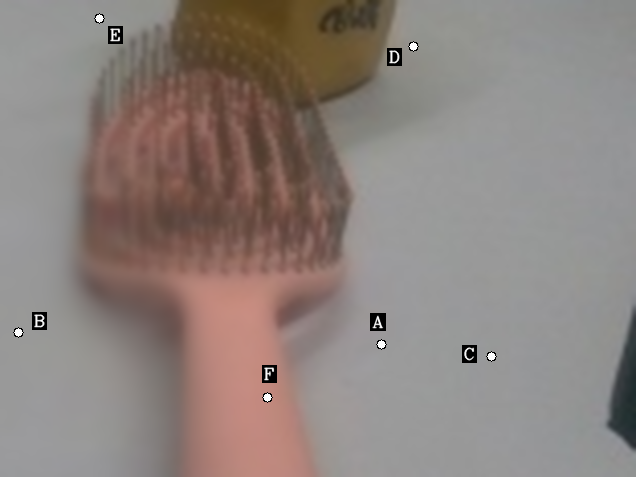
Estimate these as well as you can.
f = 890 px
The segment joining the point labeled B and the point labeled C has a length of 11.6 cm.
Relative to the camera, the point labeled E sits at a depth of 39.8 cm.
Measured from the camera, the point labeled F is 16.7 cm away.
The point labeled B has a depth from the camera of 20.9 cm.
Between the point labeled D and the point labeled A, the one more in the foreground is the point labeled A.
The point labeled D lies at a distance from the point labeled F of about 26.4 cm.
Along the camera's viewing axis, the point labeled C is 22.7 cm out.
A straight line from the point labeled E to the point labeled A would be 24.2 cm long.
